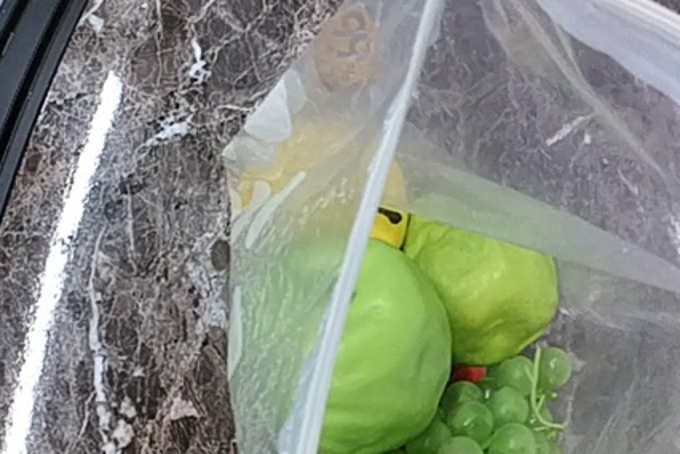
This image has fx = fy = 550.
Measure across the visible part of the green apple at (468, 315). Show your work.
Actual span ≈ 5.4 cm
Endpoints: (456, 363), (490, 238)
Span in pixels = √((490 − 456)² + (363 − 238)²) = 130 px
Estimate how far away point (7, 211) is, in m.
0.275
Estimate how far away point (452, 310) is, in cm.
20.8
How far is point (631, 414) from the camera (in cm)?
32.7
